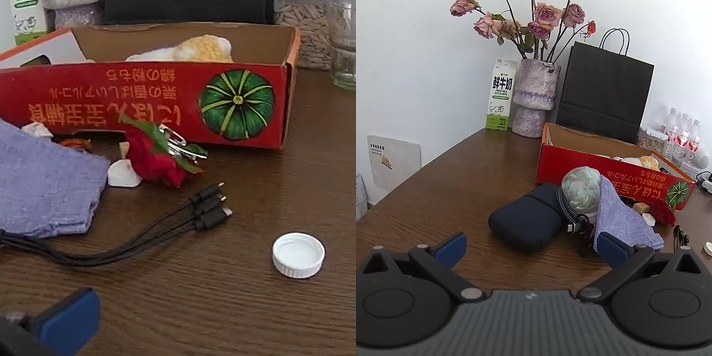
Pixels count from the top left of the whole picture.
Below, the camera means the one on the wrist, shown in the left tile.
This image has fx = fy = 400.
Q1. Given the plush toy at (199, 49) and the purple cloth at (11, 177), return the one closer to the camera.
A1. the purple cloth

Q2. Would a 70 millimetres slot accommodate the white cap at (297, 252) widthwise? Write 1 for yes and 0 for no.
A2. 1

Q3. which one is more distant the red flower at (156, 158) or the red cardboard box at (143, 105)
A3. the red cardboard box

